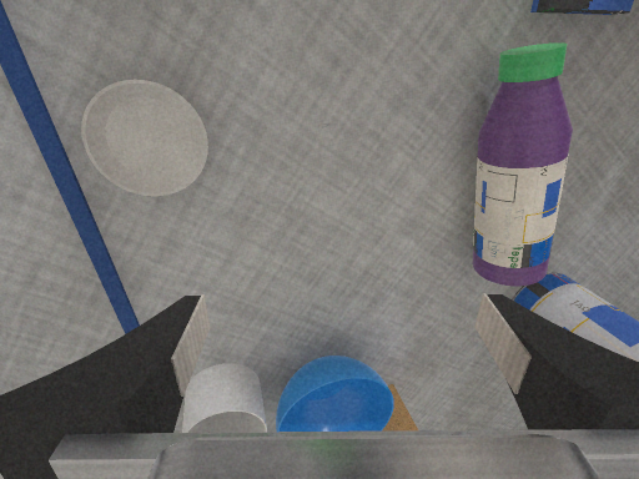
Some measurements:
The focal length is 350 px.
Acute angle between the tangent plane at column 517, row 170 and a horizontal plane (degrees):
45
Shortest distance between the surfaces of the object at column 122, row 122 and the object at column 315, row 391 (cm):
14.8
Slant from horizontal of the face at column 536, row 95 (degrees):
34
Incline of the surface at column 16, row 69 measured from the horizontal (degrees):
0
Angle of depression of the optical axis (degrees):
58
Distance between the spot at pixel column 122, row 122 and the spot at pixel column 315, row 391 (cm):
23.6
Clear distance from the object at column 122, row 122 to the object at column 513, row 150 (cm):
15.3
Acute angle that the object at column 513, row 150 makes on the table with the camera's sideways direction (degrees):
79
